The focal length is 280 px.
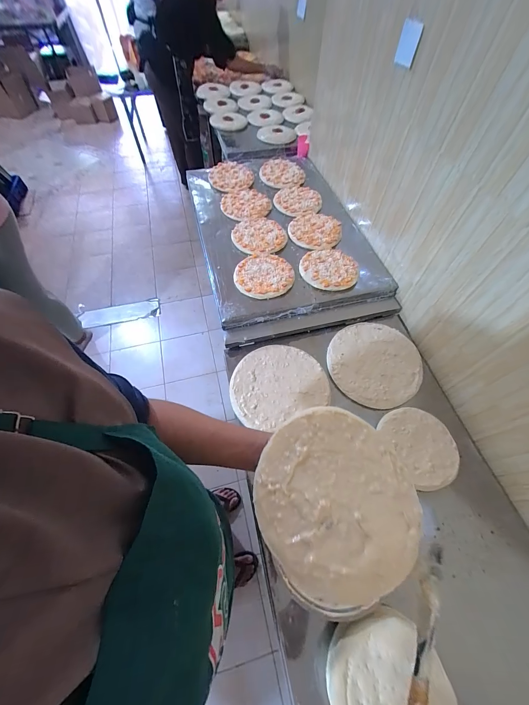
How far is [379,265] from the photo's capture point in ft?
3.23

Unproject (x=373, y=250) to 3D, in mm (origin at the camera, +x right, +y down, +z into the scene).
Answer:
(416, -387, 1052)

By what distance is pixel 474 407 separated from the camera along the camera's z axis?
2.439 ft

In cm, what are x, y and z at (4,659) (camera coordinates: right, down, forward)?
(-11.8, 13.9, 12.5)

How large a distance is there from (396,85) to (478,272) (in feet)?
2.04

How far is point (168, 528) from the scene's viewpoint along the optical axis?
21.1 centimetres

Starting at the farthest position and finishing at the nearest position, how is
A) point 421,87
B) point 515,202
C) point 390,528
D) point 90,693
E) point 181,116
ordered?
point 181,116, point 421,87, point 515,202, point 390,528, point 90,693

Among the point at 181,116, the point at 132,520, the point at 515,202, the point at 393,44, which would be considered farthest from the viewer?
the point at 181,116

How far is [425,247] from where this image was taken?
798 millimetres

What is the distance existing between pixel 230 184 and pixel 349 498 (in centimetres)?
132.5

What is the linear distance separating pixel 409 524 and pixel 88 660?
311 mm

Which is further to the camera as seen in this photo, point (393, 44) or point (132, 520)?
point (393, 44)

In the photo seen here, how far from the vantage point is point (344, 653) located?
0.49 m

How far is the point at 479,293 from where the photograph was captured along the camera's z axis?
0.66m

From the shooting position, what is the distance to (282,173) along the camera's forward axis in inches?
49.94

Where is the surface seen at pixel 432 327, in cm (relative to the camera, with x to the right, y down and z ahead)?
(49.9, -7.5, 82.4)

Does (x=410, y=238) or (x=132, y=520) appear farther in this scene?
(x=410, y=238)

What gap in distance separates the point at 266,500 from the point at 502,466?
27.50 inches

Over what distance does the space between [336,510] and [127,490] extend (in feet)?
0.77

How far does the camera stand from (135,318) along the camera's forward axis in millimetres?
1798

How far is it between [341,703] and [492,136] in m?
1.09

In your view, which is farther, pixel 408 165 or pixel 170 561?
pixel 408 165

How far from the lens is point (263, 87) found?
183.7 centimetres
